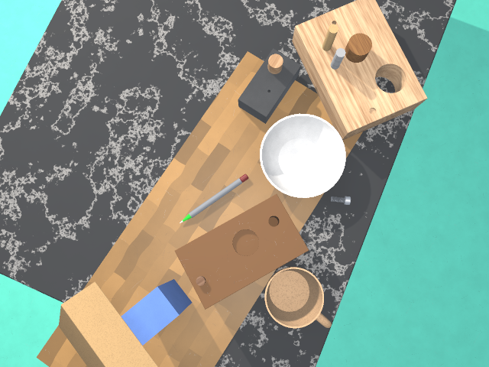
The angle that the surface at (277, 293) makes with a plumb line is 90 degrees.
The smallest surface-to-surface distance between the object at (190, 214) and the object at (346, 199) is 5.0 inches.
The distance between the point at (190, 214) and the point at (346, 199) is 9.1 inches.
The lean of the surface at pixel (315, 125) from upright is 35 degrees.
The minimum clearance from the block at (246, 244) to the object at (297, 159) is 0.5 inches.
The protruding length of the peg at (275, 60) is 0.8 inches.
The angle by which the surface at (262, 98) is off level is 0 degrees.
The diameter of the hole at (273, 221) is 0.6 inches.
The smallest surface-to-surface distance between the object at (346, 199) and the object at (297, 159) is 0.9 inches.
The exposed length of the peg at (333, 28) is 2.0 inches.
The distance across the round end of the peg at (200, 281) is 0.5 inches.
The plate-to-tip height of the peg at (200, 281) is 0.3 inches.
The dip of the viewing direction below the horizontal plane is 81 degrees.
